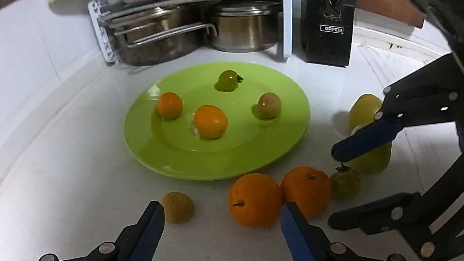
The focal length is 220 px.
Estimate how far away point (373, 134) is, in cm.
12.7
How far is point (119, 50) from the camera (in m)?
0.423
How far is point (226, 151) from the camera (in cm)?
21.5
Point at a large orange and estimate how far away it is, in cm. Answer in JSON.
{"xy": [209, 120], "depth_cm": 21.7}
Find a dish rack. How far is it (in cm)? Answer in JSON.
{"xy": [108, 7], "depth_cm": 37.1}
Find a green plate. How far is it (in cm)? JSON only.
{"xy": [167, 146], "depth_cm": 22.5}
